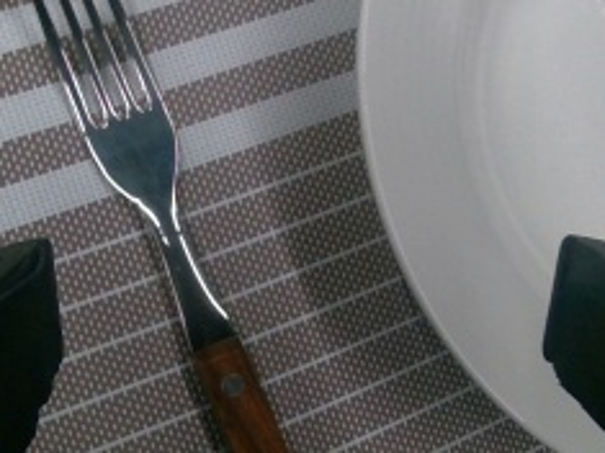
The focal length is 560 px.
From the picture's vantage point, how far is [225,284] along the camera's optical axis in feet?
0.518

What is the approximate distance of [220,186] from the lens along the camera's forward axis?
0.158 metres

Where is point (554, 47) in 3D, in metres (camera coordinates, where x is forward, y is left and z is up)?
(0.175, -0.075, 0.054)

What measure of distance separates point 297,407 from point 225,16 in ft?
0.376

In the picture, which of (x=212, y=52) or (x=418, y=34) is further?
(x=212, y=52)

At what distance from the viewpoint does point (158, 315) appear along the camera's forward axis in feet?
0.502

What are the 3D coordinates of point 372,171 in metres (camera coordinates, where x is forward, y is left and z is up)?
(0.130, -0.016, 0.013)

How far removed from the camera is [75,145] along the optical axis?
0.485 ft

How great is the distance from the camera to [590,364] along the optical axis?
0.287 ft

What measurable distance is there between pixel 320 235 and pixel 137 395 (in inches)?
2.69

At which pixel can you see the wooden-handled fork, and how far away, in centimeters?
[178, 248], 15.1 centimeters

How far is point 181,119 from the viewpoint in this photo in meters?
0.155

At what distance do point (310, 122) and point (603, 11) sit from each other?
0.319 ft

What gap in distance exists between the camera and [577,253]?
89mm

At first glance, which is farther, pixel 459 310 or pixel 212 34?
pixel 212 34

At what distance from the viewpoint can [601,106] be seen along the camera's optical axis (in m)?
0.179

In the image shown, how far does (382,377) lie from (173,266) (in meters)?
0.070
